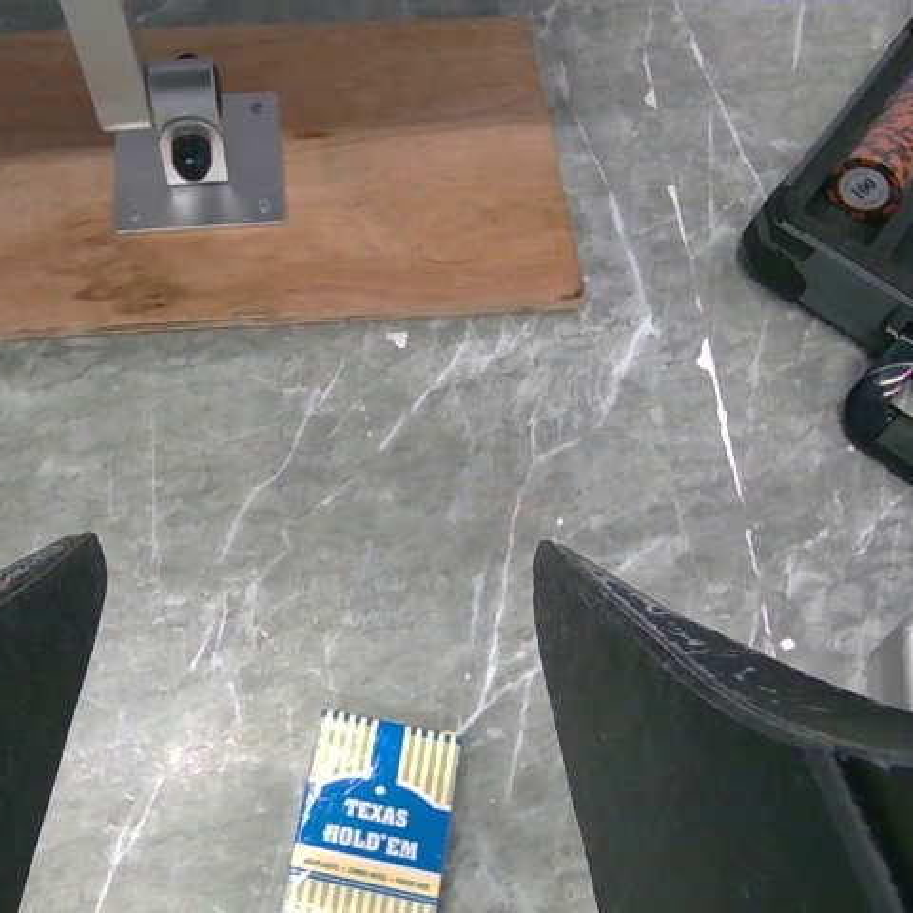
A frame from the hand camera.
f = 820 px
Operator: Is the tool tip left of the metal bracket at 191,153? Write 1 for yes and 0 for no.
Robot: 0
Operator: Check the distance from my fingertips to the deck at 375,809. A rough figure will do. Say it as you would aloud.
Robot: Two hundred fifty-two millimetres.
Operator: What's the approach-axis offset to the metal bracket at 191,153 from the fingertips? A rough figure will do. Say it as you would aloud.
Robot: Three hundred twenty-nine millimetres.
